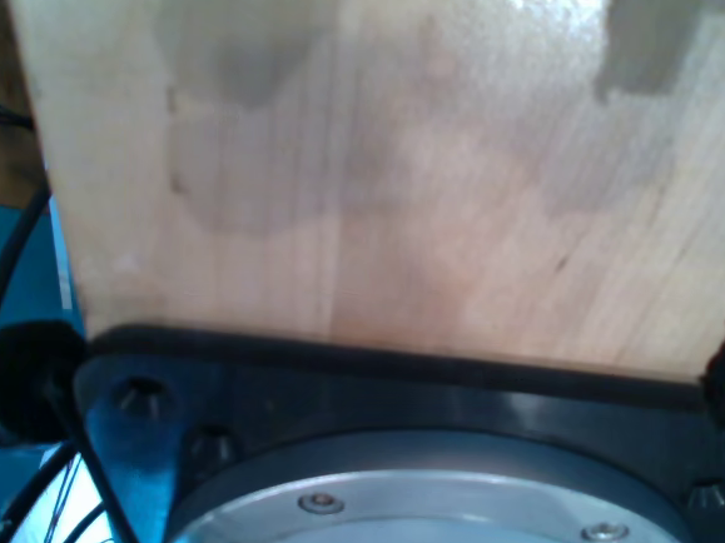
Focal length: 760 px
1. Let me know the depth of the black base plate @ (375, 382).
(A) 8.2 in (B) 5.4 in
B
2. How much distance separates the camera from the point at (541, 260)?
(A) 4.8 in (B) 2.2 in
A
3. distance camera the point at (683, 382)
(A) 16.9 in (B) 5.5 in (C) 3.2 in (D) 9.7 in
B
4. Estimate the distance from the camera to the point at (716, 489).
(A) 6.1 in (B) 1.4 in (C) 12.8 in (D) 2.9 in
A
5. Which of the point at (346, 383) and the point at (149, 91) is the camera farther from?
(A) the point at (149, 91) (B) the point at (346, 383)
B
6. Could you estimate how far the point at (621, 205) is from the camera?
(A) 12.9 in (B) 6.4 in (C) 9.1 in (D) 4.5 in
D
